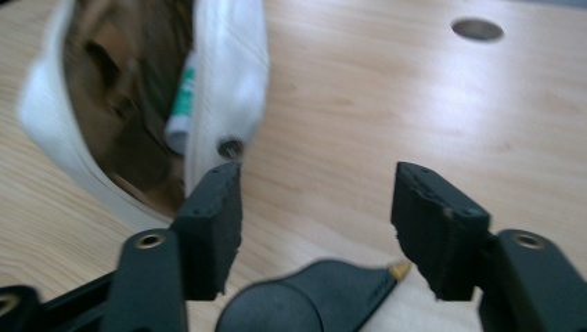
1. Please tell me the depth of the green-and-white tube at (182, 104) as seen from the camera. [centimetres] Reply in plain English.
It's about 20.9cm away.
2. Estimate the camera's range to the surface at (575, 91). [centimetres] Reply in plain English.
The camera is 24.4cm from the surface at (575, 91).
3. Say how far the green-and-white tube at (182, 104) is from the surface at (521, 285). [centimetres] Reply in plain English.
Approximately 20.5cm.
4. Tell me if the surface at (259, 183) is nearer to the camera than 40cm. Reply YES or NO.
YES
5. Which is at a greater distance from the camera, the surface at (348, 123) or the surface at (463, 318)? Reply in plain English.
The surface at (348, 123) lies farther out.
